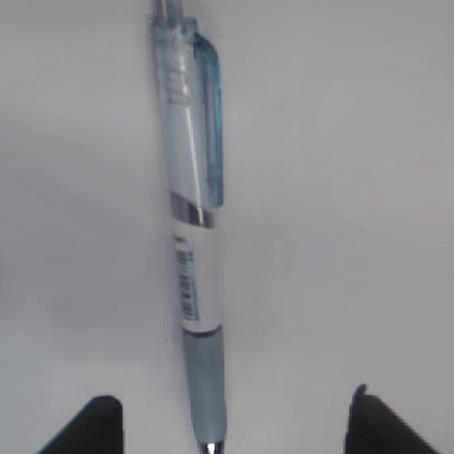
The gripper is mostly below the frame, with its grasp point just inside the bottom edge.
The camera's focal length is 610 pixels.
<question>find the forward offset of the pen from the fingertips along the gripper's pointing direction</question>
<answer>About 2.2 inches.</answer>
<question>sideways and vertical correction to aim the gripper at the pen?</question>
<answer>Roughly 0.5 inches to the left and 2.7 inches up.</answer>
